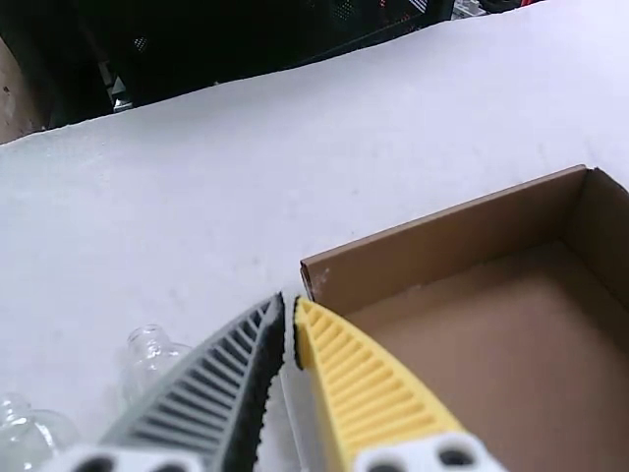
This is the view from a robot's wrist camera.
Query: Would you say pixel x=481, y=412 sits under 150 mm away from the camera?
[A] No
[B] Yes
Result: [A] No
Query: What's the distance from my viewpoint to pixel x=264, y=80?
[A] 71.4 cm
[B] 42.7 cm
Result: [B] 42.7 cm
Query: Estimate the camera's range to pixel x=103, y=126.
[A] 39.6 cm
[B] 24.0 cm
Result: [A] 39.6 cm
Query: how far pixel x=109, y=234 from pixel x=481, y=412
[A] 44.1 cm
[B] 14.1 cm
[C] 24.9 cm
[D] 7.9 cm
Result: [C] 24.9 cm
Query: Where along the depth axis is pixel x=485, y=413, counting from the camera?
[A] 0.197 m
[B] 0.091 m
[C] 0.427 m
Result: [A] 0.197 m
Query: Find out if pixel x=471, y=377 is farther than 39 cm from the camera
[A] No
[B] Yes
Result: [A] No
